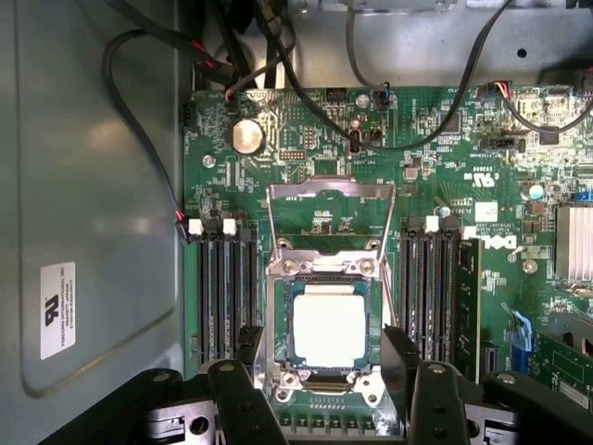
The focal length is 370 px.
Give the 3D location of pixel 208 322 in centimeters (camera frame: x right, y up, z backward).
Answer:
(-5.5, -6.0, -22.9)

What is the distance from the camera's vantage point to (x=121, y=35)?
142 millimetres

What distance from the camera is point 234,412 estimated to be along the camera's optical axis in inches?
3.06

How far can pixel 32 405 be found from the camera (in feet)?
0.367

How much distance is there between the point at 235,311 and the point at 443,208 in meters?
0.140

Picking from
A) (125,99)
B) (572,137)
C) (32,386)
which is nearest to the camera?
(32,386)

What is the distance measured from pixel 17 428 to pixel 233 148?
0.164 m

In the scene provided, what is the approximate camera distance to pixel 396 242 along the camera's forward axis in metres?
0.221

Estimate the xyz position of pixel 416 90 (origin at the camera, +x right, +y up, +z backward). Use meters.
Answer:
(0.072, 0.082, -0.218)

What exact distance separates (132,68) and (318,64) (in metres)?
0.117

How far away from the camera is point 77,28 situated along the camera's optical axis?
0.131 metres

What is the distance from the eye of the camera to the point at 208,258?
0.226 m

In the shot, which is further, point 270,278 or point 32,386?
point 270,278

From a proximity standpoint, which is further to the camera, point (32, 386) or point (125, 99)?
point (125, 99)

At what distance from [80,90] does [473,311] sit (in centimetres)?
20.8

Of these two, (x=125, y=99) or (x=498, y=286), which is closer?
(x=125, y=99)

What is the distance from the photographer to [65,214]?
0.414 feet

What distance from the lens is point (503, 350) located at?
0.220 m

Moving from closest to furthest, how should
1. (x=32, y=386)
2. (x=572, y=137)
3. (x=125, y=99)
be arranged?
(x=32, y=386)
(x=125, y=99)
(x=572, y=137)

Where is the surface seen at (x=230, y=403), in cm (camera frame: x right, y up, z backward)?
(-1.5, -4.0, -8.1)

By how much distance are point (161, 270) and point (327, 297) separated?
0.097m

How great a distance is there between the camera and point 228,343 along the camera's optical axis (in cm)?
22.7

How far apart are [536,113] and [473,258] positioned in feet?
0.324
